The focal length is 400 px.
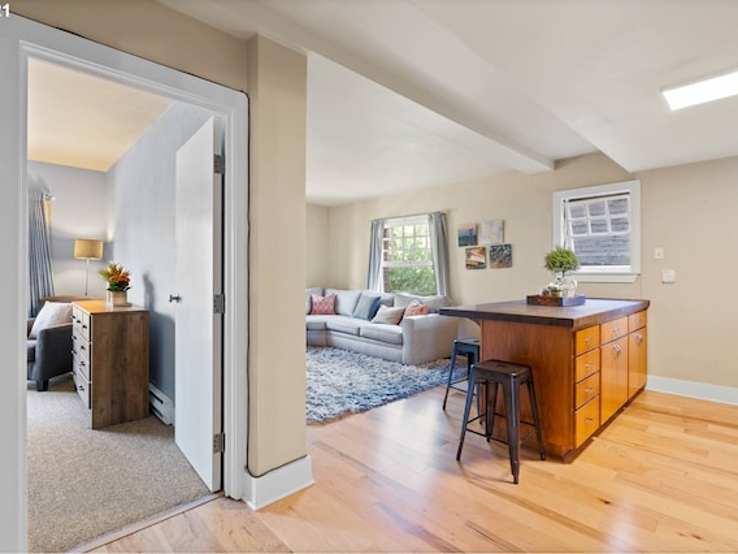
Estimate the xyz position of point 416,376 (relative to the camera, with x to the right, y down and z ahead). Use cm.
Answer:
(50, 105, 424)

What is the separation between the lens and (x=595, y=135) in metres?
3.02

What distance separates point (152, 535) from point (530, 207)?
4.54 metres

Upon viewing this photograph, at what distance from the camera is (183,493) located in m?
2.03

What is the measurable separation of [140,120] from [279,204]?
2302mm

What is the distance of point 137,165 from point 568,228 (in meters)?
4.58

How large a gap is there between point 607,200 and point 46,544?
4969mm

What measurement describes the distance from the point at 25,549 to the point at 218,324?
3.39 ft

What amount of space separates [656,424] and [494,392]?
141cm

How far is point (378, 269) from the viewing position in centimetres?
649

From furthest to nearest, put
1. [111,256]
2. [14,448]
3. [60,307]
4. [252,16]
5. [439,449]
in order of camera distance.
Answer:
1. [111,256]
2. [60,307]
3. [439,449]
4. [252,16]
5. [14,448]

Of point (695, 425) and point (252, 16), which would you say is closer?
point (252, 16)

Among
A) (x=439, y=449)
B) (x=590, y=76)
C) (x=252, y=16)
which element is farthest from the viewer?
(x=439, y=449)

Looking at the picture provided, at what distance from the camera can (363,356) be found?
16.7 feet

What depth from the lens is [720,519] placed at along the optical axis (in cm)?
186

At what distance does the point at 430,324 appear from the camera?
4881 mm

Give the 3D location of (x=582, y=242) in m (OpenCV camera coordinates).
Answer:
(2.36, -0.38, 4.42)

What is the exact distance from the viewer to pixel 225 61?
1.90 metres

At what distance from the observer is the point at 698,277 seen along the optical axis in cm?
366

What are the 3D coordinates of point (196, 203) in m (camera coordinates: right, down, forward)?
(-0.97, -0.41, 2.24)

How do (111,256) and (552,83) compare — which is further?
(111,256)

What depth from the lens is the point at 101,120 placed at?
3.44m

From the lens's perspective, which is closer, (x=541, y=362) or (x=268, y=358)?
(x=268, y=358)
